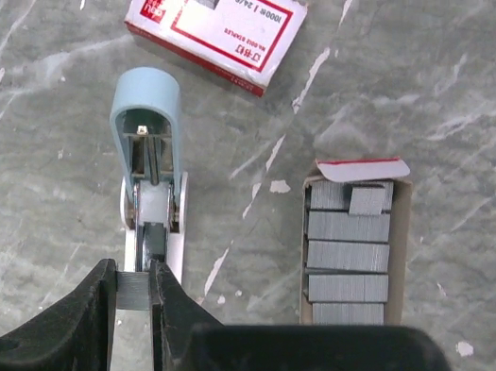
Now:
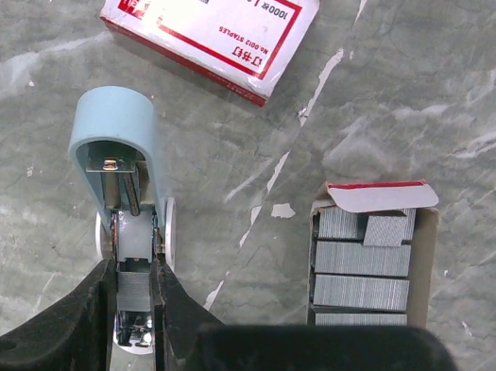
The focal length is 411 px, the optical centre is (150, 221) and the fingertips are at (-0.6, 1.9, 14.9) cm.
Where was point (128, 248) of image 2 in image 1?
[147, 213]
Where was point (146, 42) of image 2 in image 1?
[163, 42]
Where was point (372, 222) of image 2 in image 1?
[356, 193]
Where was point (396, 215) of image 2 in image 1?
[376, 188]
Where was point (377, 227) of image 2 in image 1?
[360, 198]
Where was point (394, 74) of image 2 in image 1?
[373, 68]
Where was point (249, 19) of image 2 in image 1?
[249, 22]
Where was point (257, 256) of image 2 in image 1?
[258, 226]
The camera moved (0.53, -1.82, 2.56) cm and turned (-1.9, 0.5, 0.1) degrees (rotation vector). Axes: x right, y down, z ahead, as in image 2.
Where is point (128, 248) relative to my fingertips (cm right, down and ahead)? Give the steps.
Match in image 1: (147, 213)
Lens distortion: small
With the camera's turn undone = (147, 213) rotated by (1.9, -0.5, -0.1) degrees = (143, 199)
Disparity in y = 199 − 248 = -49 px
Pixels from centre = 199 − 221 = -22 px
Depth = (focal length × move down − pixels from centre × move ahead) / disparity = (411 × (-1.82) − (-22) × 2.56) / (-49) = (-748.02 − (-56.32)) / (-49) = -691.7 / (-49) = 14.1 cm
Right of the camera = (x − centre x) × depth / focal length = (128 − 150) × 14.1 / 411 = -0.8 cm
Down from the camera = (y − centre y) × depth / focal length = (248 − 221) × 14.1 / 411 = 0.9 cm
From the fingertips = (right, down, depth) − fingertips = (-0.8, 0.9, 14.1) − (-0.6, 1.9, 14.9) = (-0.2, -1.0, -0.8) cm
If I closed now, would that point be between the fingertips? maybe
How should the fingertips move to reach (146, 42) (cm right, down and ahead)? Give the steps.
Match in image 1: (163, 42)
Lens distortion: small
With the camera's turn undone = (163, 42) rotated by (1.9, -0.5, -0.1) degrees = (159, 26)
Disparity in y = 26 − 42 = -16 px
Pixels from centre = 26 − 221 = -195 px
Depth = (focal length × move down − pixels from centre × move ahead) / disparity = (411 × (-1.82) − (-195) × 2.56) / (-16) = (-748.02 − (-499.2)) / (-16) = -248.82 / (-16) = 15.6 cm
Right of the camera = (x − centre x) × depth / focal length = (146 − 150) × 15.6 / 411 = -0.2 cm
Down from the camera = (y − centre y) × depth / focal length = (42 − 221) × 15.6 / 411 = -6.8 cm
From the fingertips = (right, down, depth) − fingertips = (-0.2, -6.8, 15.6) − (-0.6, 1.9, 14.9) = (0.4, -8.7, 0.7) cm
If I closed now, would that point be between the fingertips? no
